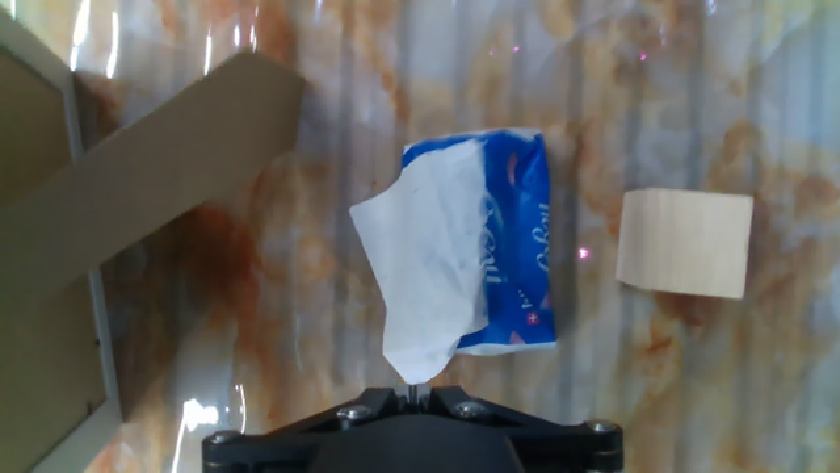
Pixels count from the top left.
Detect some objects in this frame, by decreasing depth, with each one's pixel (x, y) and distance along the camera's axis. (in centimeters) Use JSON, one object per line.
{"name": "blue tissue pack", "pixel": [520, 315], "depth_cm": 36.4}
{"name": "wooden block", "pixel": [685, 242], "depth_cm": 35.2}
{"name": "cardboard box", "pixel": [66, 210], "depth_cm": 25.8}

